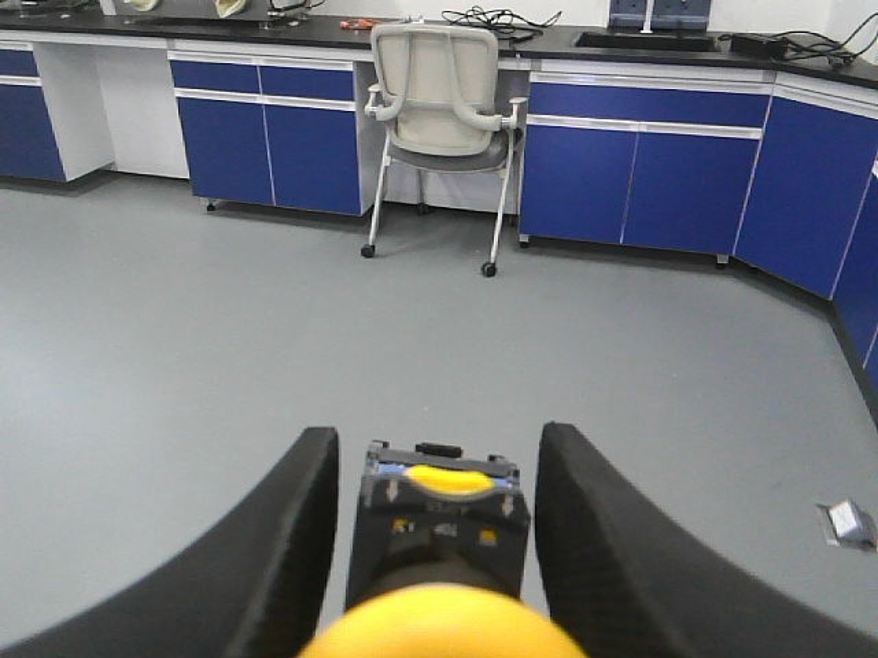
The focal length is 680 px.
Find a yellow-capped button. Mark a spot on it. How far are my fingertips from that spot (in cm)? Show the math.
Where the fingertips would meet: pixel (437, 477), depth ≈ 12.0 cm
Yellow-capped button: pixel (453, 483), depth ≈ 11.5 cm
Forward = object depth - fingertip depth = 11.5 - 12.0 = -0.5 cm
Right of the fingertips ≈ 0.3 cm
Down from the fingertips ≈ 0.0 cm
Straight-line distance = √(forward² + right² + down²) = √((-0.5)² + 0.3² + 0.0²) = 0.6 cm
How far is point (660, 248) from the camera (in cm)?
258.2
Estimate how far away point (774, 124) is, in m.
2.250
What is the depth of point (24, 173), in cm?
321.8
